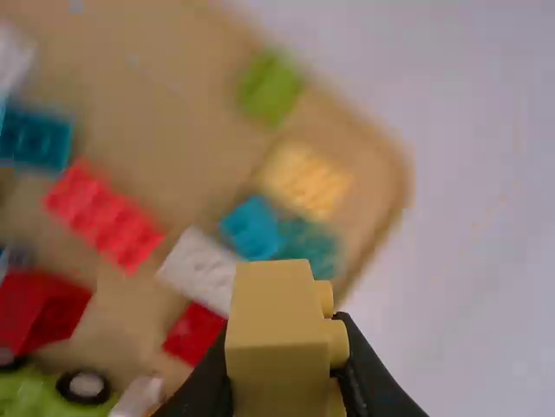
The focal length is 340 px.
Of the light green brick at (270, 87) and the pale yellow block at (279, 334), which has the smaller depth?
the pale yellow block
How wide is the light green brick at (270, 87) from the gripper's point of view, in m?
around 0.036 meters
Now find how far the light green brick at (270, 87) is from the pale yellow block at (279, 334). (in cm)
around 15.6 centimeters
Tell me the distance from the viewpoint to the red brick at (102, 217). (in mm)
around 181 millimeters
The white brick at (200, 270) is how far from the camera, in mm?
around 189 millimeters
